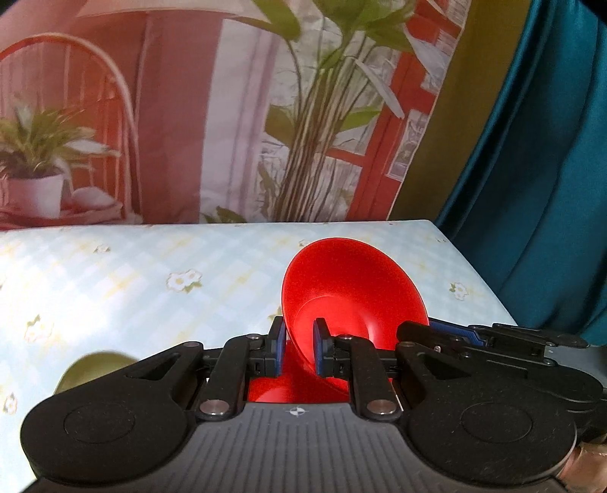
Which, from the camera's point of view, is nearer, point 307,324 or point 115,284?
point 307,324

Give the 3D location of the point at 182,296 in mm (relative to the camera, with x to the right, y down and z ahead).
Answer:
(-136, 47, 313)

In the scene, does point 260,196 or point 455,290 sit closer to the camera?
point 455,290

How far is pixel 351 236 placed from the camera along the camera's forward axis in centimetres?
49.3

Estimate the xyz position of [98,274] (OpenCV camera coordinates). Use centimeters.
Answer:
(-25.6, 2.4, 29.9)

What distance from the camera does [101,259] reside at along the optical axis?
0.317m

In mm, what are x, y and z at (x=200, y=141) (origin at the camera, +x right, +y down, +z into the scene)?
(-154, -181, 405)

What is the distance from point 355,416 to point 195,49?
1.419 feet

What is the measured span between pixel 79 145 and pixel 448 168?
2.566 feet

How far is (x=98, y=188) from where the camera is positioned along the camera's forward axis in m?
0.392

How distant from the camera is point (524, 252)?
405mm

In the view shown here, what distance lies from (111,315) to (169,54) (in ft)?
1.151

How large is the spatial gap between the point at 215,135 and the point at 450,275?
1.538ft

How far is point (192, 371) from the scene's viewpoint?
82 mm

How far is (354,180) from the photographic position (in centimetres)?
51.5

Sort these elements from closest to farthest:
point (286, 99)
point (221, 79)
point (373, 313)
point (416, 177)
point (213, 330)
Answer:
point (373, 313), point (213, 330), point (221, 79), point (286, 99), point (416, 177)

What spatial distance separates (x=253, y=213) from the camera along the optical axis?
1.734 ft

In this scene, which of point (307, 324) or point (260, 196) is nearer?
point (307, 324)

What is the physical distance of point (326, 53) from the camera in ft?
1.140

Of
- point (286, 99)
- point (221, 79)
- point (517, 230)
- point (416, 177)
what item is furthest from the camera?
point (416, 177)

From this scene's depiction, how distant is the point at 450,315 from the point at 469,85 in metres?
0.487

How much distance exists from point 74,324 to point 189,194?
11.77 inches

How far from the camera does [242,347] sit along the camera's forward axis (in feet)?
0.316
